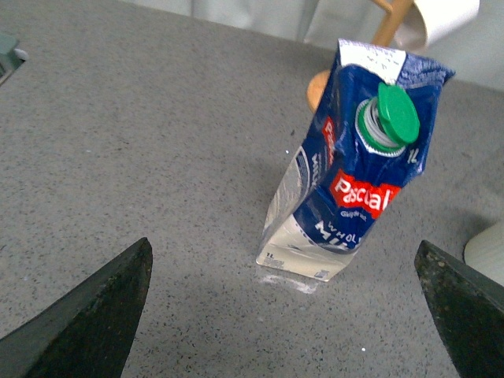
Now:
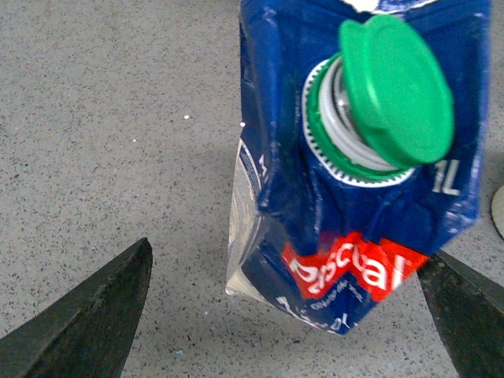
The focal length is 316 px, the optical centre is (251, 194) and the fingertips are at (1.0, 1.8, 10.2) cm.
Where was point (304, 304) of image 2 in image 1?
[337, 212]
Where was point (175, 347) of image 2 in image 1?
[212, 290]
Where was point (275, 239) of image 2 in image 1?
[328, 179]
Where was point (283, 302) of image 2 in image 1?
[319, 226]
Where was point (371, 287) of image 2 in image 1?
[372, 209]
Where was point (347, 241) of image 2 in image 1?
[364, 186]
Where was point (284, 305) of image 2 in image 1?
[320, 228]
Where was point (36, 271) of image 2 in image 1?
[122, 215]
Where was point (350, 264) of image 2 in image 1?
[362, 202]
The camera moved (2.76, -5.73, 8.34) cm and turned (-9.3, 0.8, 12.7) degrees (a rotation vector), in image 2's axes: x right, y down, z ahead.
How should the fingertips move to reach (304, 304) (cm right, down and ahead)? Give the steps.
Same point in image 1: (337, 212)
Lens distortion: small
Without the rotation = (337, 212) rotated by (9.3, -0.8, -12.7) degrees = (329, 142)
Parallax in y = 142 - 304 = -162 px
Pixels from centre = 142 - 194 = -52 px
Depth = (focal length * move down - pixels from centre * move ahead) / parallax = (316 * (-5.73) - (-52) * 8.34) / (-162) = (-1810.68 - (-433.68)) / (-162) = -1377 / (-162) = 8.5 cm
Right of the camera = (x - centre x) * depth / focal length = (304 - 251) * 8.5 / 316 = 1.4 cm
Down from the camera = (y - centre y) * depth / focal length = (304 - 194) * 8.5 / 316 = 3.0 cm
From the fingertips = (right, down, depth) - fingertips = (1.4, 3.0, 8.5) - (1.0, 1.8, 10.2) = (0.4, 1.2, -1.7) cm
Would the fingertips close on that exact spot? yes
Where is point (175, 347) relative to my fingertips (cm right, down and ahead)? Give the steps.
Same point in image 1: (212, 290)
Lens distortion: small
Without the rotation = (212, 290) rotated by (9.3, -0.8, -12.7) degrees = (225, 243)
Parallax in y = 243 - 347 = -104 px
Pixels from centre = 243 - 194 = 49 px
Depth = (focal length * move down - pixels from centre * move ahead) / parallax = (316 * (-5.73) - 49 * 8.34) / (-104) = (-1810.68 - 408.66) / (-104) = -2219.34 / (-104) = 21.3 cm
Right of the camera ≈ -5.2 cm
Down from the camera ≈ 10.5 cm
From the fingertips = (right, down, depth) - fingertips = (-5.2, 10.5, 21.3) - (1.0, 1.8, 10.2) = (-6.2, 8.7, 11.1) cm
Would the fingertips close on that exact spot? no
